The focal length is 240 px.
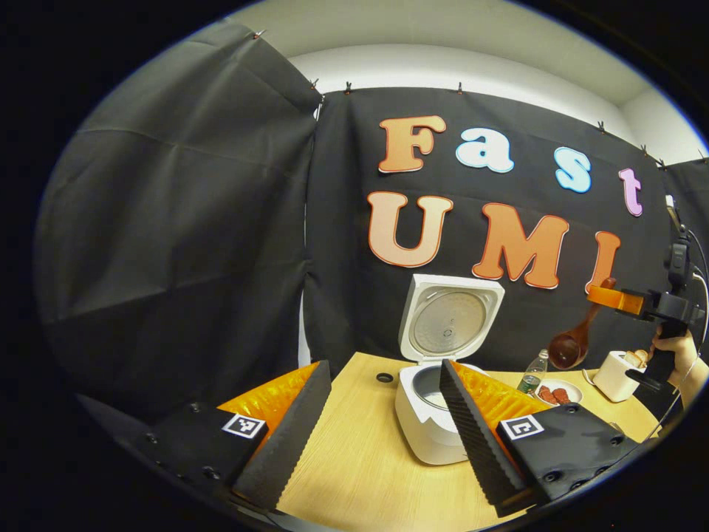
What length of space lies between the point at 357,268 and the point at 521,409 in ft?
3.007

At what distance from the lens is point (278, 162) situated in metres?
0.767

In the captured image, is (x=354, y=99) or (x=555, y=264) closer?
(x=555, y=264)

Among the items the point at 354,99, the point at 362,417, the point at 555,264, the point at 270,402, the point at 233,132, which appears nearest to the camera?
the point at 270,402

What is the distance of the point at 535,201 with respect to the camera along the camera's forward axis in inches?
25.56

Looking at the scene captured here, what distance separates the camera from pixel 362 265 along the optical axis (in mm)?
959

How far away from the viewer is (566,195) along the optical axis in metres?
0.591

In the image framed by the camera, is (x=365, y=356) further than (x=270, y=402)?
Yes

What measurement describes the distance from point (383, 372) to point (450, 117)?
3.762ft

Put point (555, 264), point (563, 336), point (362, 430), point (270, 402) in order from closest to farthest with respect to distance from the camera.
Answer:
1. point (270, 402)
2. point (563, 336)
3. point (362, 430)
4. point (555, 264)

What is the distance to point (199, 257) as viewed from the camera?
53.8 centimetres

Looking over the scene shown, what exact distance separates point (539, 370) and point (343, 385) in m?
0.561

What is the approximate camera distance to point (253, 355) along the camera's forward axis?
752 millimetres

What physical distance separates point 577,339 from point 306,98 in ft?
4.267

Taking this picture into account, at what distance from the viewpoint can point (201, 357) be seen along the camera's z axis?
54.0cm

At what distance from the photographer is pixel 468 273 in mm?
771

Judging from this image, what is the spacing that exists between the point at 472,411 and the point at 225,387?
82.4 cm

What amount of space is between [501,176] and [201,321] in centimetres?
112.5

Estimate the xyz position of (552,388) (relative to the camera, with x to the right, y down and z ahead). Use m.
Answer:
(0.645, 0.473, 0.476)

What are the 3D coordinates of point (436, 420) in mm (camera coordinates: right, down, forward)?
(115, 268, 270)

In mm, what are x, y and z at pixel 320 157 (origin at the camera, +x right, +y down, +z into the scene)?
(-164, -538, 938)

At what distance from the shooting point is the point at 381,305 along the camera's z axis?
3.093 feet

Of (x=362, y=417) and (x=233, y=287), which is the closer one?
(x=362, y=417)
